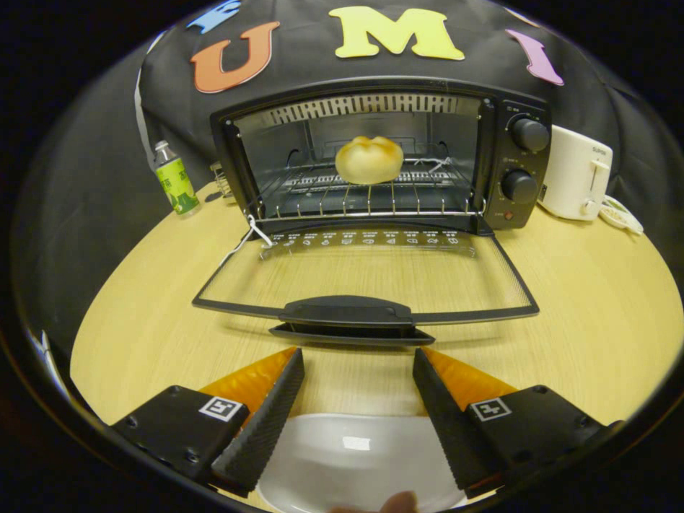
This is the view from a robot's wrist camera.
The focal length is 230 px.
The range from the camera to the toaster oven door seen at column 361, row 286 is 0.21 metres.
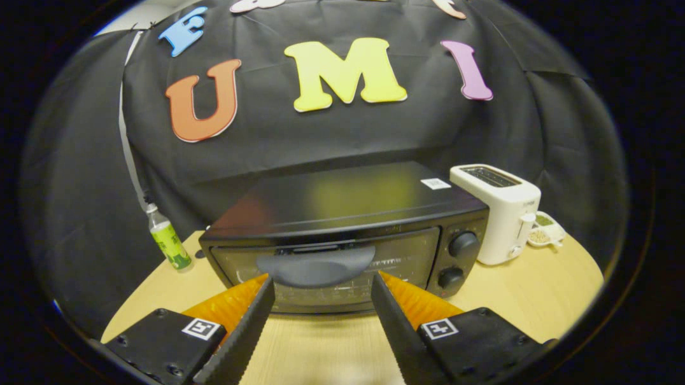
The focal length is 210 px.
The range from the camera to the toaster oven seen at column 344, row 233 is 0.18 metres.
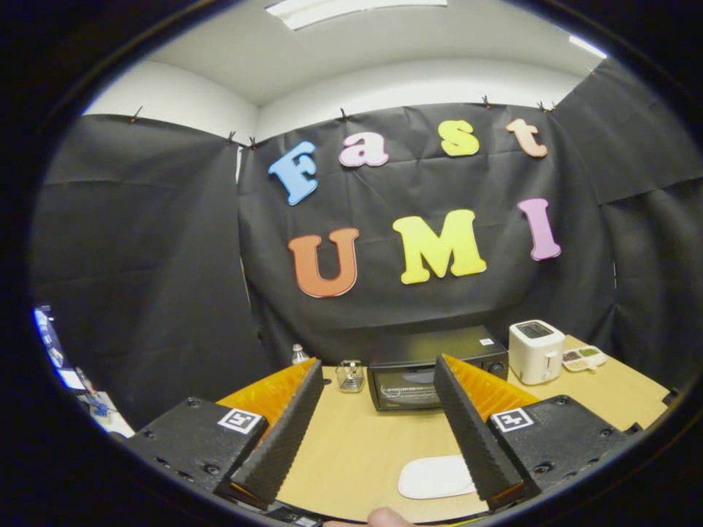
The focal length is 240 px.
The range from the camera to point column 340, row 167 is 1.01 metres.
